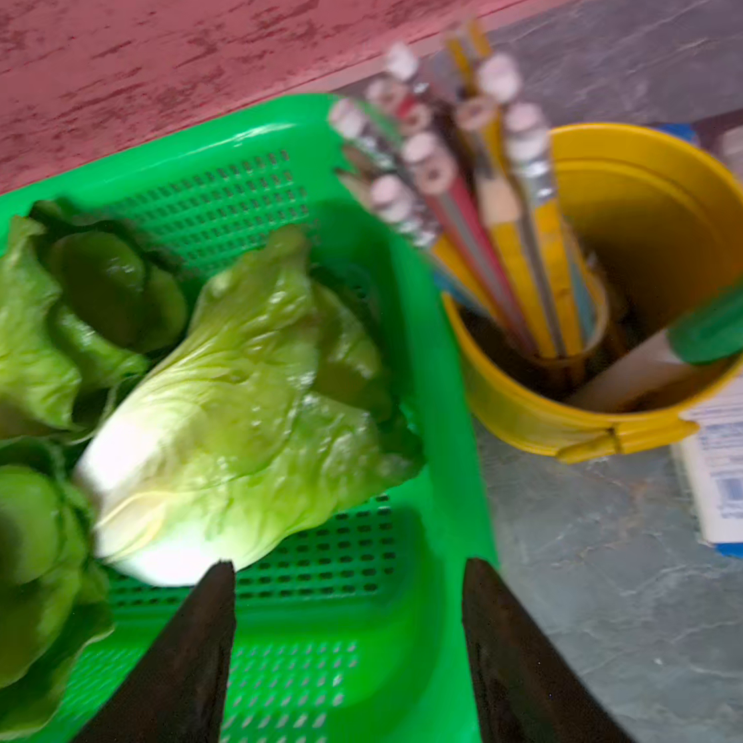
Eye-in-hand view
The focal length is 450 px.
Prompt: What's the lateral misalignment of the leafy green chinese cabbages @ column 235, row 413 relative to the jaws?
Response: 1.7 inches left

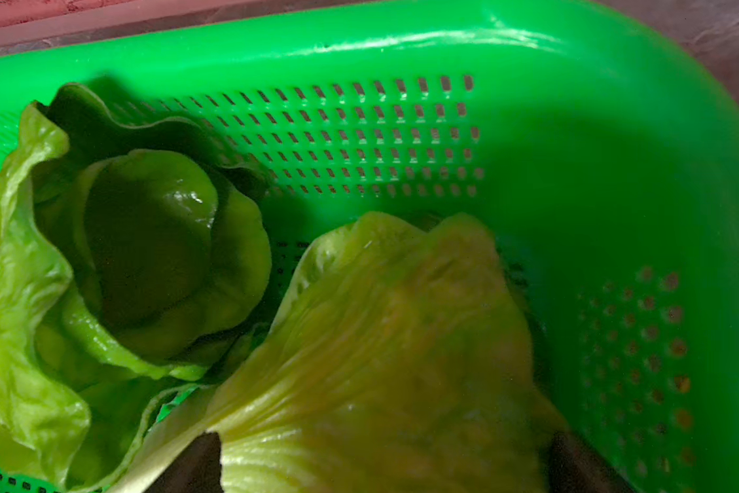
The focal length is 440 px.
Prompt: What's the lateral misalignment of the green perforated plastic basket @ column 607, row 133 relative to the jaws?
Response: 2.4 inches right

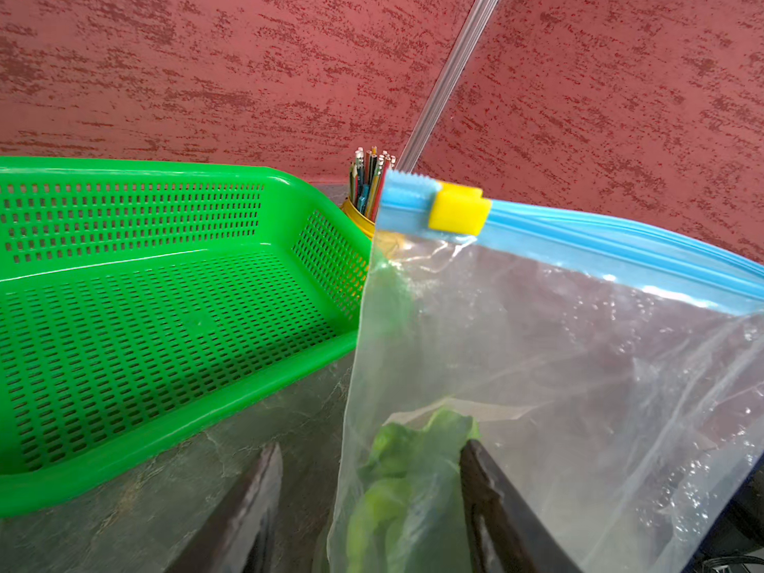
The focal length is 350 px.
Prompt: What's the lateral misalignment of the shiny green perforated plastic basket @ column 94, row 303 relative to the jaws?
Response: 10.0 inches left

